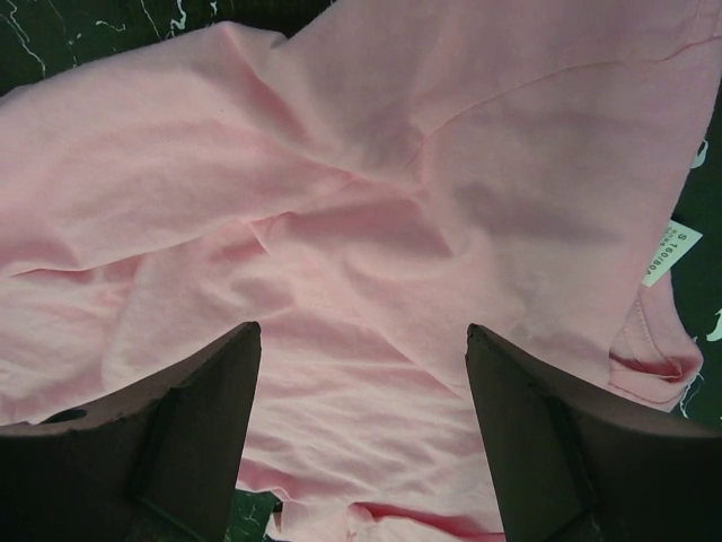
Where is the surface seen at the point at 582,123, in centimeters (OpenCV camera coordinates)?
(8.5, -5.9, 17.1)

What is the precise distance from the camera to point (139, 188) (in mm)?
215

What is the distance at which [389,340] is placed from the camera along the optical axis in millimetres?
241

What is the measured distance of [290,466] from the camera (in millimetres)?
311

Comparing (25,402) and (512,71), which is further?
(25,402)

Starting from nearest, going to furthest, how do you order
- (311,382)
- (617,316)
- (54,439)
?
(54,439)
(617,316)
(311,382)

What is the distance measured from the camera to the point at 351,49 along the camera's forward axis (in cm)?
17.1

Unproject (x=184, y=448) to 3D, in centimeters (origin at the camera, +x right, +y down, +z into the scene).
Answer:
(-3.6, 3.5, 8.8)

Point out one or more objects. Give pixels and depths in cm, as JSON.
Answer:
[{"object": "white label", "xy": [669, 254], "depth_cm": 19.2}]

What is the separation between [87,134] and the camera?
0.657 ft

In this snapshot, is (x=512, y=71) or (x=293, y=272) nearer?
(x=512, y=71)

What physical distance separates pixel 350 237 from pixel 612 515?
0.17 metres

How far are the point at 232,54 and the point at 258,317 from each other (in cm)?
13.1

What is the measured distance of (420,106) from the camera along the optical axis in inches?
7.03

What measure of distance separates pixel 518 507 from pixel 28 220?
25.9cm

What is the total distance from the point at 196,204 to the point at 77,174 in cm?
5.7

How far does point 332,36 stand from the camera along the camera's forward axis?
17.0 centimetres

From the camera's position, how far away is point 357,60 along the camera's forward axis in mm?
173
